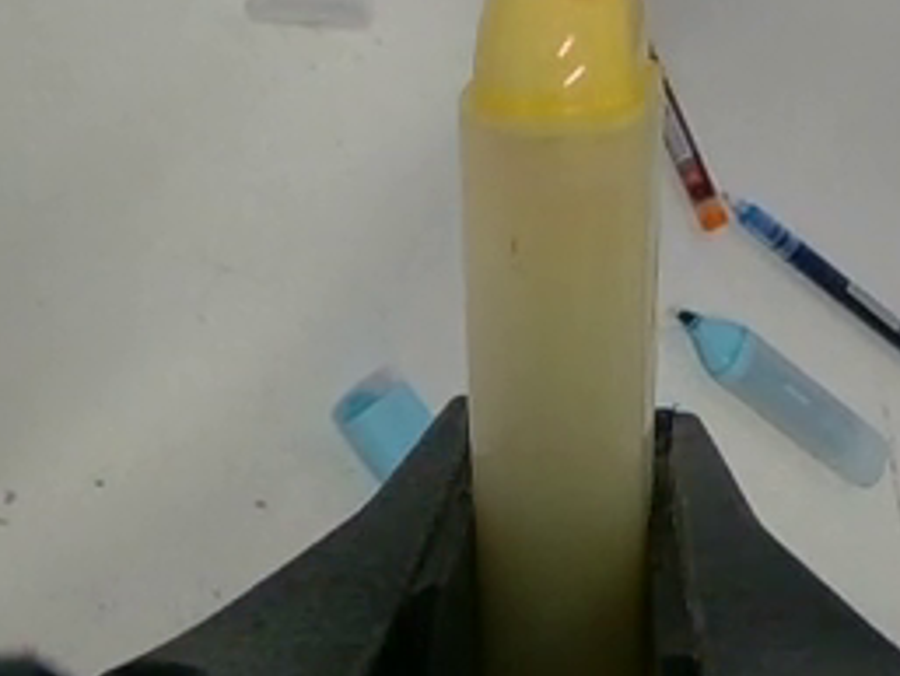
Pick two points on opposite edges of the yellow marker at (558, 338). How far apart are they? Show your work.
Real span ≈ 1.5 cm
Endpoints: (467, 338), (653, 338)
Span in pixels = 653 − 467 = 186 px
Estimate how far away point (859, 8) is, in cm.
62.8
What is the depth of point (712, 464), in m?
0.124
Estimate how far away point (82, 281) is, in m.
0.380
